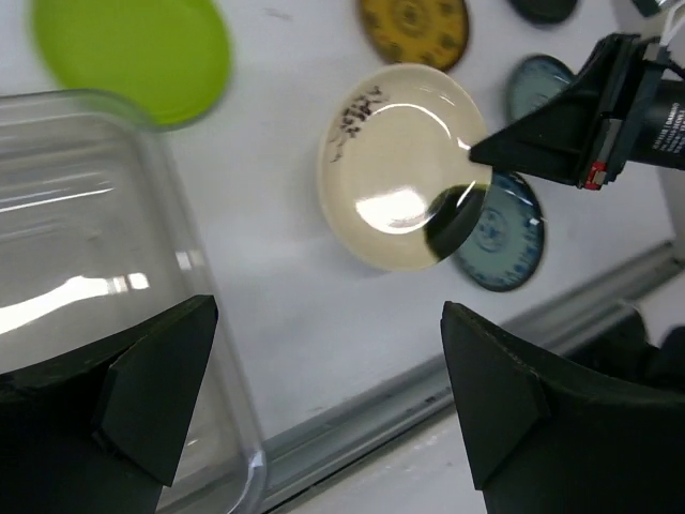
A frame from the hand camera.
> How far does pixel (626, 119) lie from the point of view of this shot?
About 27.4 cm
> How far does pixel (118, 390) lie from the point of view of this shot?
About 8.8 cm
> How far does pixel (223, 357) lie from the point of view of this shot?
About 36.7 cm
